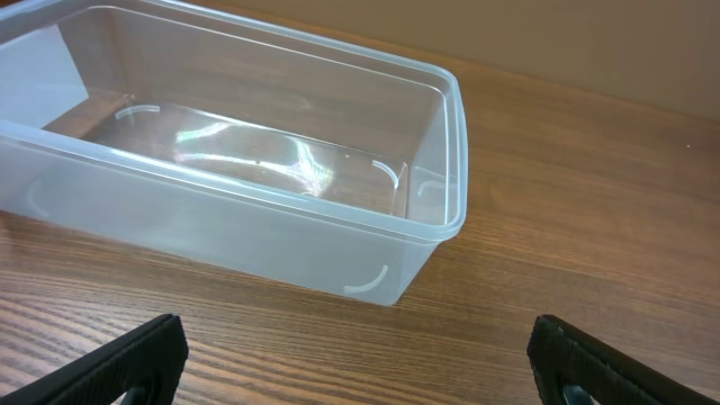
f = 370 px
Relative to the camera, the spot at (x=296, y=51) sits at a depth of 29.7 cm.
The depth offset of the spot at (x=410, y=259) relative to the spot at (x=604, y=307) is -9.3 cm.
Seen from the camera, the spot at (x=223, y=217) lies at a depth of 20.4 cm.
